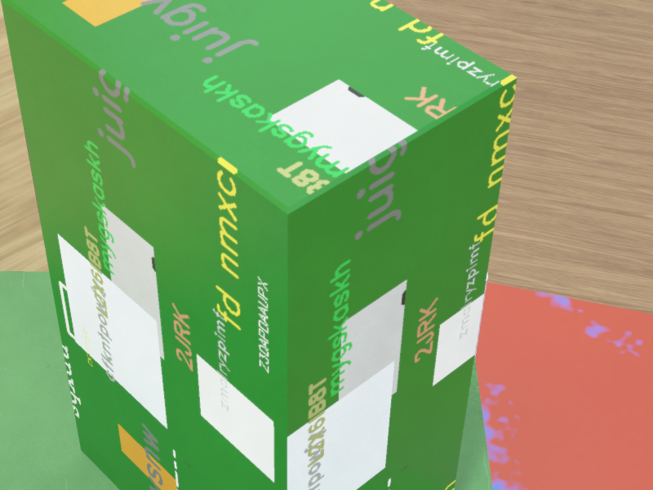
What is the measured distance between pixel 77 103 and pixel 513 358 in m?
0.515

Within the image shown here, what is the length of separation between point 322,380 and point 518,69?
1.964 m

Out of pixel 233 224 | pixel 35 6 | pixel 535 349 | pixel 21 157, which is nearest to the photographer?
pixel 233 224

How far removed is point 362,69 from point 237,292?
5.4 cm

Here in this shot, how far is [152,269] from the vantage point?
295 mm

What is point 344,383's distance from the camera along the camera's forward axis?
11.36 inches

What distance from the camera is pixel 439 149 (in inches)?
10.38

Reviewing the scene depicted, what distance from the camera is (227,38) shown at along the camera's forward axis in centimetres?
27.7

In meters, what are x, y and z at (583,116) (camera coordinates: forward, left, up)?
(2.096, -0.421, 0.211)

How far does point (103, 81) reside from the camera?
10.58 inches

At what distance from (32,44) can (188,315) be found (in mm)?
70

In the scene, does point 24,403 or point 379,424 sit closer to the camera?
point 379,424

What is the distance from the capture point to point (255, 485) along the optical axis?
1.014ft

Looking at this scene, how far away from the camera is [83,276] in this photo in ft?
1.082

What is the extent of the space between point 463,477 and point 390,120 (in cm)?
17.3

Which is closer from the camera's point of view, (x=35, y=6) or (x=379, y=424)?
(x=35, y=6)

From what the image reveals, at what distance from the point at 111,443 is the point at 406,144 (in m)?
0.165

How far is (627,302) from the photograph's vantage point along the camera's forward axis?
5.863 feet

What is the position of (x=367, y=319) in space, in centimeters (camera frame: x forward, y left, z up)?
(28.0, -0.9, -1.6)

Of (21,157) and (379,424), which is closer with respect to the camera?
(379,424)

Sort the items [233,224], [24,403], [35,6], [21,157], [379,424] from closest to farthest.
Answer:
[233,224] < [35,6] < [379,424] < [24,403] < [21,157]

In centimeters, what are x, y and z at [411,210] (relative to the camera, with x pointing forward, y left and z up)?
(26.9, -1.8, 0.7)

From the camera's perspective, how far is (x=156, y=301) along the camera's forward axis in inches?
11.90
